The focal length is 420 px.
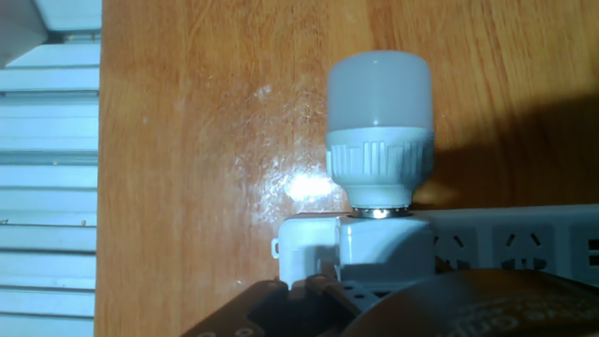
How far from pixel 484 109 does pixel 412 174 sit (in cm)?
12.1

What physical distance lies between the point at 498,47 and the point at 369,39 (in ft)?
0.273

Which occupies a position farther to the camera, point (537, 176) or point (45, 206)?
point (45, 206)

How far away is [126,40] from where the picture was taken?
1.003 feet

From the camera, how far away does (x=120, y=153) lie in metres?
0.303

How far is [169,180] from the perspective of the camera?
0.978 feet

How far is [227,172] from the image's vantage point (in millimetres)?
294

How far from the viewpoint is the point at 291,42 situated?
29.2cm

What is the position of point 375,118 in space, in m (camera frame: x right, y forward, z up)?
(0.031, 0.189, 0.023)

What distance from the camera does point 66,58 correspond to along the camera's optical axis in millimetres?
313

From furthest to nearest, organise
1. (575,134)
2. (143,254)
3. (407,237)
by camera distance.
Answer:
(143,254)
(575,134)
(407,237)

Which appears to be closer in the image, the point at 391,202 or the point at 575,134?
the point at 391,202

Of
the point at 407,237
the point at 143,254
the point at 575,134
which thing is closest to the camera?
the point at 407,237

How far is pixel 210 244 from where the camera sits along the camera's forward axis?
29.3 cm

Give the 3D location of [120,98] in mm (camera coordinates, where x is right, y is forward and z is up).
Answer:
(-133, 304, 51)

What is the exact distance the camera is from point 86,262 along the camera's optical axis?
306mm

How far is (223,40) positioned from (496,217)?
0.210 m

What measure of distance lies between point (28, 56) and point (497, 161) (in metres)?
0.342

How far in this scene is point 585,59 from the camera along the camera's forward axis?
0.270 m

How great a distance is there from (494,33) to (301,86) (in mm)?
130

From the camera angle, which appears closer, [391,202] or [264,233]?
[391,202]

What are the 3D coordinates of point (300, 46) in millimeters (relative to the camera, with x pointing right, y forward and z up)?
(-3, 291, 85)

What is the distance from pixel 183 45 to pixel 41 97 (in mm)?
115
